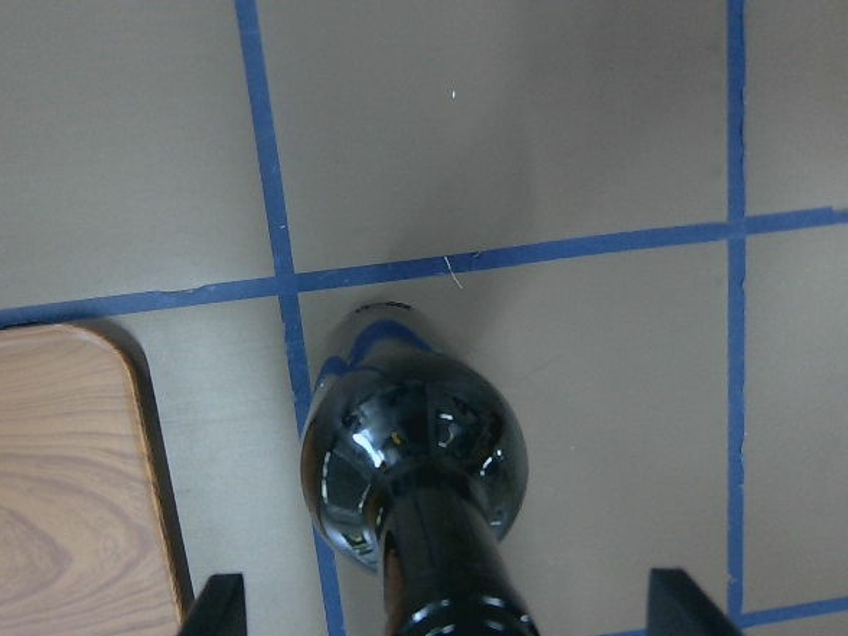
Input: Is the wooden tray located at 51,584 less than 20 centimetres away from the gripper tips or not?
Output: no
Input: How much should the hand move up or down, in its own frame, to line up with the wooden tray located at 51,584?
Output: down by 9.6 centimetres
